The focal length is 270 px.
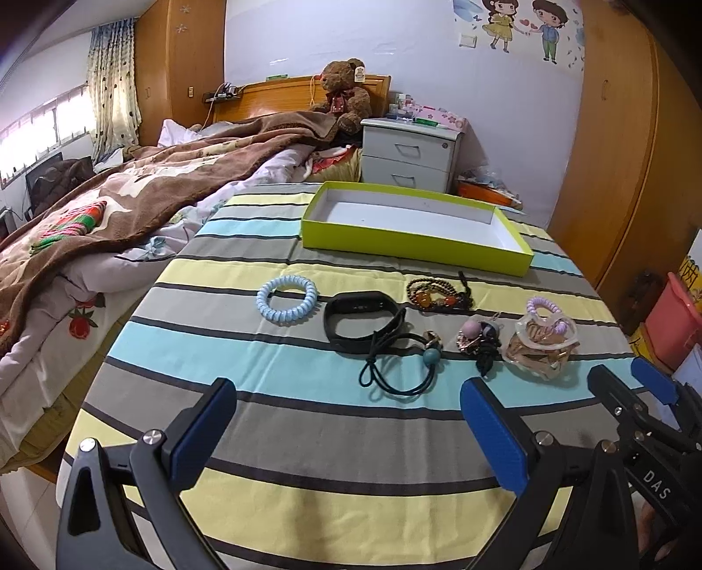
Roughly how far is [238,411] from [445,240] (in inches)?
9.79

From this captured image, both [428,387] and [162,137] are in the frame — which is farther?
[162,137]

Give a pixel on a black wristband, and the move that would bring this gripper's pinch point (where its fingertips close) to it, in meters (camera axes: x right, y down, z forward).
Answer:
[361,319], offset (0.012, -0.020, 0.094)

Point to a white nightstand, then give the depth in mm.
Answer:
[410, 153], 966 mm

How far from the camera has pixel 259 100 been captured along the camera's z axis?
1453 mm

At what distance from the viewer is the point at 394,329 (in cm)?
20.1

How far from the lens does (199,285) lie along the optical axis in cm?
24.7

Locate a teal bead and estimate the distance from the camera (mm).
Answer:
(432, 357), 187 mm

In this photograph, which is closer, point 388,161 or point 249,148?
point 249,148

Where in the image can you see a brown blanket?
(109, 205)

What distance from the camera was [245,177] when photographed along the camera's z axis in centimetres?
68.9

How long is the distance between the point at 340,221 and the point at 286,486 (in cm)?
31.0

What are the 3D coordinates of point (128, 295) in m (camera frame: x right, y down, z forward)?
(-0.445, -0.013, 0.417)

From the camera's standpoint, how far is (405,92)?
1.151 metres

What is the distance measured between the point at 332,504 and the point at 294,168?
0.952 metres

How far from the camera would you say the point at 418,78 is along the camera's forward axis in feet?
3.505

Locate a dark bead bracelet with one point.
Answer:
(438,295)

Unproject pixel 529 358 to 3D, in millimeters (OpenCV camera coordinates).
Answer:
(145, 45, 176)

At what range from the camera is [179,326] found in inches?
8.10

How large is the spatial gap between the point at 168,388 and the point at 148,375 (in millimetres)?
26

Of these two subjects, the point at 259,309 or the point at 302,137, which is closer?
the point at 259,309

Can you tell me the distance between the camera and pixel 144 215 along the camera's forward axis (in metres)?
0.479

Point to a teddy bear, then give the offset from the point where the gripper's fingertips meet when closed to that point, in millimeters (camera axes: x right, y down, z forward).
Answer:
[345, 94], offset (-10, -1040, 895)
